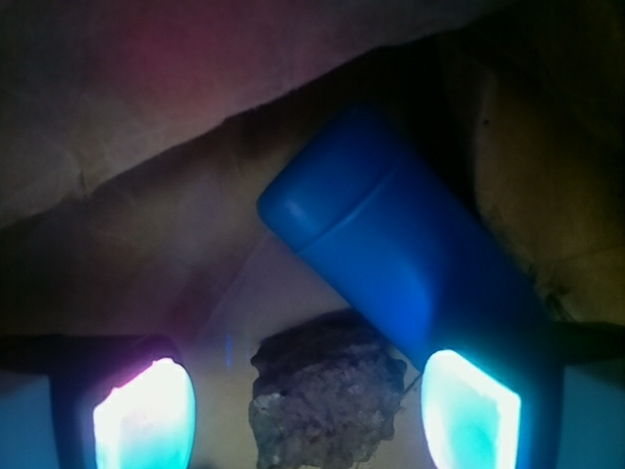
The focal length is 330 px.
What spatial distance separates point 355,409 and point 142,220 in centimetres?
7.1

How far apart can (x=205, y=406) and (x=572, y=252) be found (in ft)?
0.38

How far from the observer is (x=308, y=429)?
7.2cm

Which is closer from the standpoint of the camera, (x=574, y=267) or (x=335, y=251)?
(x=335, y=251)

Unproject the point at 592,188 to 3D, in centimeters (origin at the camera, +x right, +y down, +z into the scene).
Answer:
(8.5, -1.4, 9.6)

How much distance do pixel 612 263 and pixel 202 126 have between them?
129 millimetres

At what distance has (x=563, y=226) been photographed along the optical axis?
0.10 meters

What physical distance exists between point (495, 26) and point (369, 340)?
0.286 ft

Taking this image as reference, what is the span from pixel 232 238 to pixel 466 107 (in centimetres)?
7.2

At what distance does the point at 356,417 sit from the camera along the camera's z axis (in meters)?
0.07

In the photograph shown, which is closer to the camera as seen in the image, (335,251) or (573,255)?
(335,251)

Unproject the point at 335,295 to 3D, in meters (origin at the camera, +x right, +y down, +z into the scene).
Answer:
(0.006, 0.017, 0.090)

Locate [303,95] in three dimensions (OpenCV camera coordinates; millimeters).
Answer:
(-2, -36, 85)

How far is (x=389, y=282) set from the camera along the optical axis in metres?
0.07

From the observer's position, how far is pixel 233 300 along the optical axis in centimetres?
8.7

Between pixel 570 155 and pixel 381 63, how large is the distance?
62 millimetres

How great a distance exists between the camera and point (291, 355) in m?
0.08

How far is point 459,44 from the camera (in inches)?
3.37

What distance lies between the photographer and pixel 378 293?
0.243 feet

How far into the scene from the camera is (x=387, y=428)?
3.08 inches
